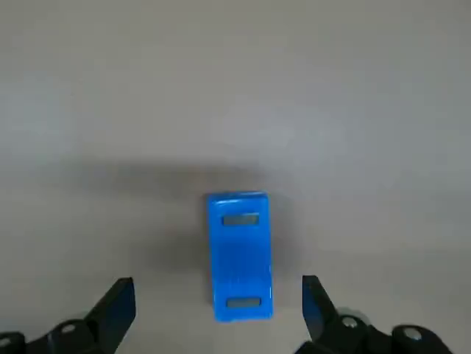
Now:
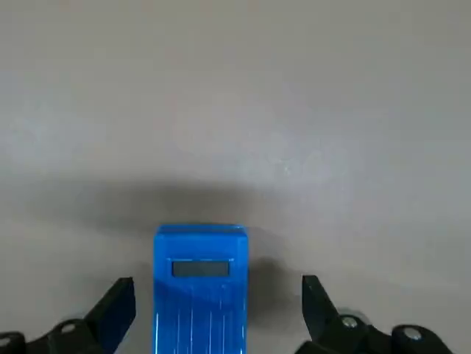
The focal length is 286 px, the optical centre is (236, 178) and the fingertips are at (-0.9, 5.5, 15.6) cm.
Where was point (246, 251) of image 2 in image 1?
[268, 211]
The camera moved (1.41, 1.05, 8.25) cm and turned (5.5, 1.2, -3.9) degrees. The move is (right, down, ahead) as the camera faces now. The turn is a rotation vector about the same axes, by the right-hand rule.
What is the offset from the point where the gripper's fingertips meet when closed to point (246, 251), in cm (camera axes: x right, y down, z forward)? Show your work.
Same point in image 1: (268, 211)
Lens distortion: small
With the camera's turn undone = (268, 211) rotated by (-5.5, -1.2, 3.9) degrees = (259, 241)
Disparity in x = 259 - 246 = 13 px
Pixels from centre = 259 - 236 = 23 px
Depth = (focal length * move right - pixels from centre * move ahead) / disparity = (286 * 1.41 - 23 * 8.25) / 13 = (403.26 - 189.75) / 13 = 213.51 / 13 = 16.4 cm
Right of the camera = (x - centre x) * depth / focal length = (246 - 236) * 16.4 / 286 = 0.6 cm
Down from the camera = (y - centre y) * depth / focal length = (251 - 178) * 16.4 / 286 = 4.2 cm
From the fingertips = (right, down, depth) - fingertips = (0.6, 4.2, 16.4) - (-0.9, 5.5, 15.6) = (1.5, -1.3, 0.8) cm
If I closed now, would that point be between the fingertips? maybe
